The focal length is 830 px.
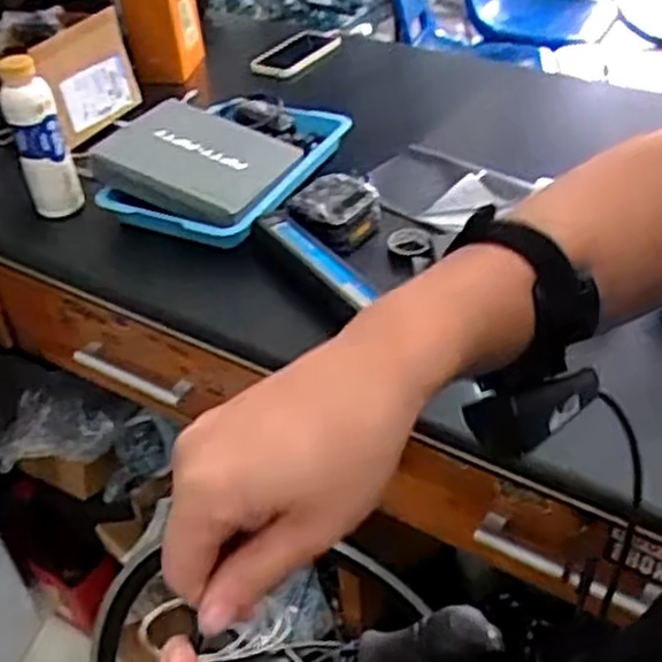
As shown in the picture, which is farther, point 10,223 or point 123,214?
point 10,223

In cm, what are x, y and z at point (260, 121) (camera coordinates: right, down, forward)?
(-10.2, -30.3, 119.7)

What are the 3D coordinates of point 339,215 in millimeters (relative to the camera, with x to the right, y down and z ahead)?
(10, -139, 999)

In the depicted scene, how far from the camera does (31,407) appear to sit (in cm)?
128.6

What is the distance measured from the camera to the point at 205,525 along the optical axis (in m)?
0.31

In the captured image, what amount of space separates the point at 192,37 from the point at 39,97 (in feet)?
1.72

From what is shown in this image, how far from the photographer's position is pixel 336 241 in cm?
99.9

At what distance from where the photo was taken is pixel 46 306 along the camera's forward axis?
3.763 feet

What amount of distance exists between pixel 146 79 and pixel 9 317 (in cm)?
50.1

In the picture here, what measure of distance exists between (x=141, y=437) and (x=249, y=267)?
56.2 cm

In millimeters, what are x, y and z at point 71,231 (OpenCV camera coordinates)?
(-340, -131, 1092)

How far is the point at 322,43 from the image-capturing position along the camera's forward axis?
152.6 cm

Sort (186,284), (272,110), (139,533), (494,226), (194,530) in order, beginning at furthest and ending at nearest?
(139,533)
(272,110)
(186,284)
(494,226)
(194,530)

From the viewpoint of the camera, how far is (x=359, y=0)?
2.74m

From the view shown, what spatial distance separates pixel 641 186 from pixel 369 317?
149 mm

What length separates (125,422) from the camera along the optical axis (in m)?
1.40

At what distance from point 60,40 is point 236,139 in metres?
0.28

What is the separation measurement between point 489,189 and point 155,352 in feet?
1.51

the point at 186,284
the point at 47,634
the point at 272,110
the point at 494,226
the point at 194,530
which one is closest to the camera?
the point at 194,530

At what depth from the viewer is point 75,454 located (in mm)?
1331

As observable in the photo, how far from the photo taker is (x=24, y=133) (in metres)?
1.04

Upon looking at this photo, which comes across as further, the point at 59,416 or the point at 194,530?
the point at 59,416

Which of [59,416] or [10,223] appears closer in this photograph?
[10,223]
